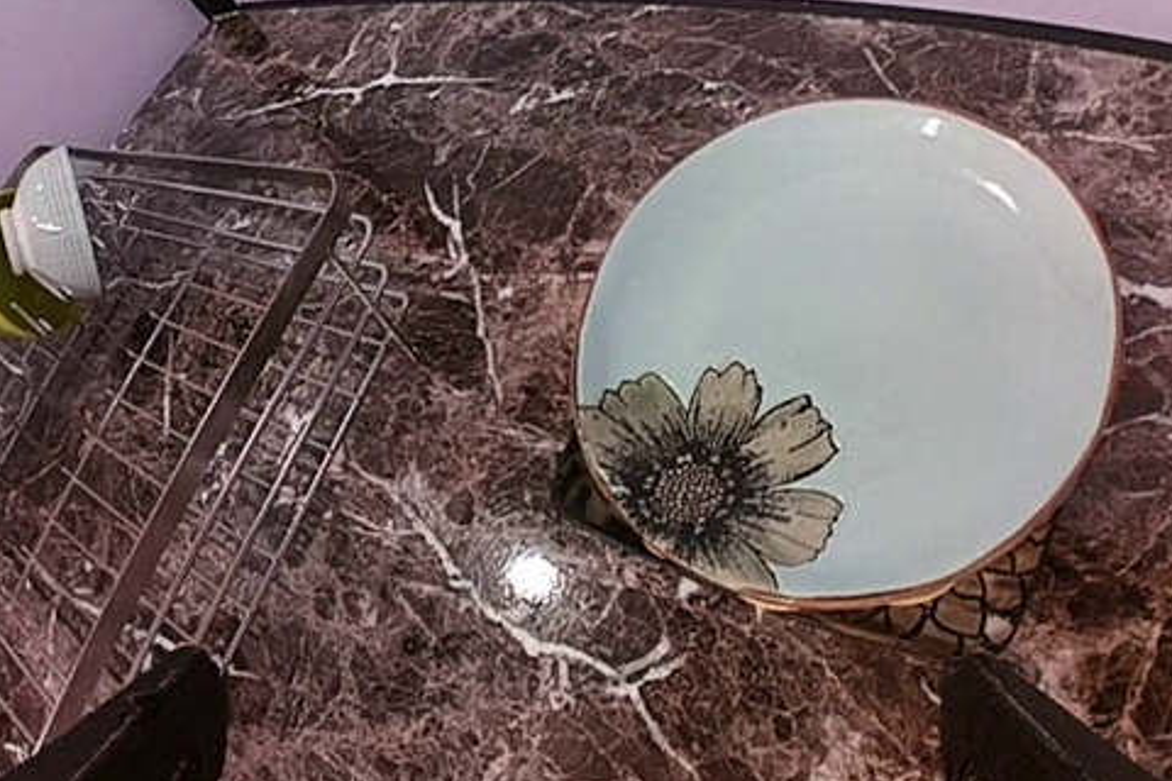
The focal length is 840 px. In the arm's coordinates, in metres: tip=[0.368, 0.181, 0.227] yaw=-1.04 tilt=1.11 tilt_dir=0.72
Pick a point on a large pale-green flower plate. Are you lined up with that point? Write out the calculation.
Large pale-green flower plate: pixel (853, 333)
Where the gripper would land if it went straight down: (807, 766)
Error right in the image: about 0.039 m
Error up in the image: about 0.142 m
Image right, in the arm's axes = (cos(yaw), sin(yaw)) = (cos(-1.04), sin(-1.04)) = (0.506, -0.862)
Image up, in the arm's axes = (-sin(yaw), cos(yaw)) = (0.862, 0.506)
Move = error right * image right + error up * image up = 0.039 * (0.506, -0.862) + 0.142 * (0.862, 0.506) = (0.142, 0.038) m
Target = tip + move = (0.368, 0.181) + (0.142, 0.038) = (0.510, 0.219) m
Distance to move = sqrt(0.142^2 + 0.038^2) = 0.147 m
Lined up (within 0.02 m)? 0.147 >= 0.02, so no
